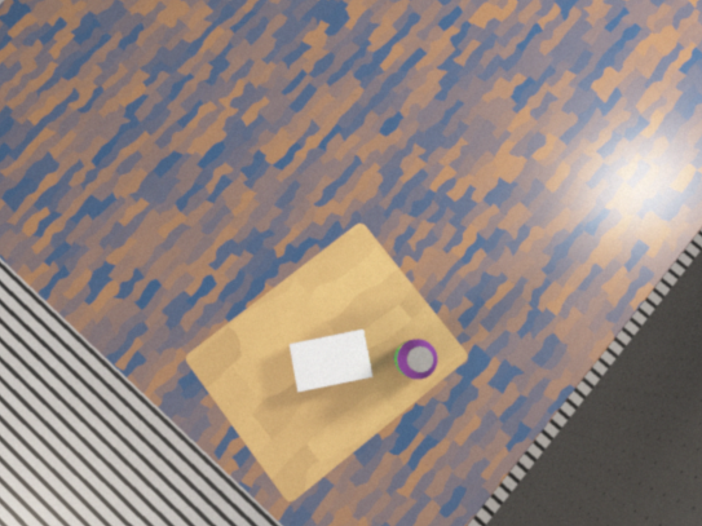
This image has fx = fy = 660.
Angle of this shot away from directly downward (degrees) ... 8°
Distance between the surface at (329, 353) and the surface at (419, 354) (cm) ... 13.4 centimetres
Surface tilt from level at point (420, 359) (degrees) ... 0°
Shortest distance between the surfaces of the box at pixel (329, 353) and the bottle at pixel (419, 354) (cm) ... 3.3 centimetres
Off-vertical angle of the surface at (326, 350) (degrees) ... 90°
